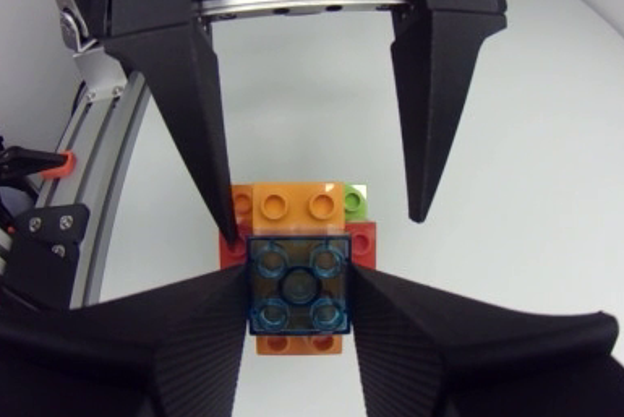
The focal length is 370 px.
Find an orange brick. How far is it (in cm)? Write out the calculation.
Location: (299, 208)
Opposite edges: (253, 208), (342, 208)
Size in the image = 342 - 253 = 89 px
Actual size ≈ 3.1 cm
Depth = focal length × actual size / size in the image = 370 × 3.1 / 89 = 12.9 cm
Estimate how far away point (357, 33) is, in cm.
49.5
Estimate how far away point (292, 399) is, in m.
0.219
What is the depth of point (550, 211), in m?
0.292
